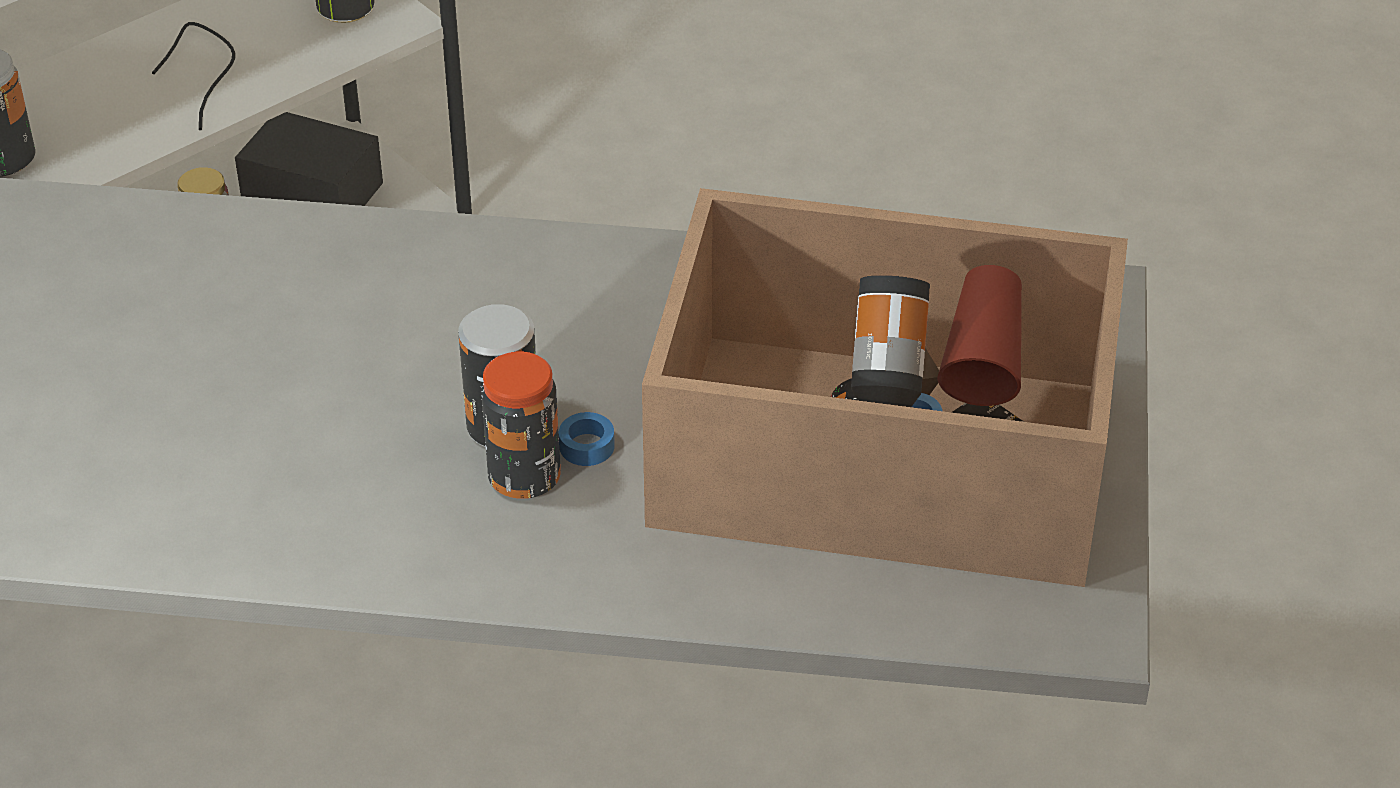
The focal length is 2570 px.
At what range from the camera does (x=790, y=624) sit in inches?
84.42

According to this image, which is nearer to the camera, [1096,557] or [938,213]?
[1096,557]

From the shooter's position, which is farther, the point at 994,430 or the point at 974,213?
the point at 974,213

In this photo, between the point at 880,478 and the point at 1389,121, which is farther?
the point at 1389,121

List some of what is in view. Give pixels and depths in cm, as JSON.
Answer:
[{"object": "bottle", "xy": [890, 340], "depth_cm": 214.7}]

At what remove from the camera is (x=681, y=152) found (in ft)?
11.80

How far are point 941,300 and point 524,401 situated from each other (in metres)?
0.40

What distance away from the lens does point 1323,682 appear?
2.90m

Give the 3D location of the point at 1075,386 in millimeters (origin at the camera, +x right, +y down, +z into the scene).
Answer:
(344, -7, 2350)

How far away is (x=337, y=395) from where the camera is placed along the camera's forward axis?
234.6cm

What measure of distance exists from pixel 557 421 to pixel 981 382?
0.37 m

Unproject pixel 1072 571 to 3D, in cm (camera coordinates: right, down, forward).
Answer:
(31.4, 15.0, 216.4)

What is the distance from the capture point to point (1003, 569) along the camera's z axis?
217.8 centimetres

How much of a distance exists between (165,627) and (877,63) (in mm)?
1398

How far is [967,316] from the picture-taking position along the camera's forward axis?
2203 millimetres

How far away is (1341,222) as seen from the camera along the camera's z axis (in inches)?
137.17

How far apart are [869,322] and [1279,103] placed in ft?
5.60

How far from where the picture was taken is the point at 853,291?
2.33 meters
